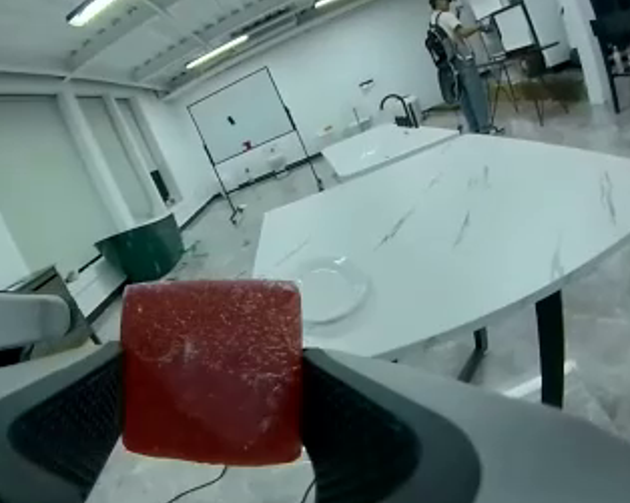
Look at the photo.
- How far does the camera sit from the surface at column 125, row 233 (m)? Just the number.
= 2.75
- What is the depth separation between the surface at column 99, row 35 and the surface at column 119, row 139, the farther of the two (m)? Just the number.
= 1.44
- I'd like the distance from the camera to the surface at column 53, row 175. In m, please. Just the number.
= 2.45
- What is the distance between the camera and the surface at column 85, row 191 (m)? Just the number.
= 2.95
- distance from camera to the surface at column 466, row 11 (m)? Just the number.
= 4.71
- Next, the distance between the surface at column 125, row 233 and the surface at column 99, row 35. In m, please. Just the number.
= 2.53
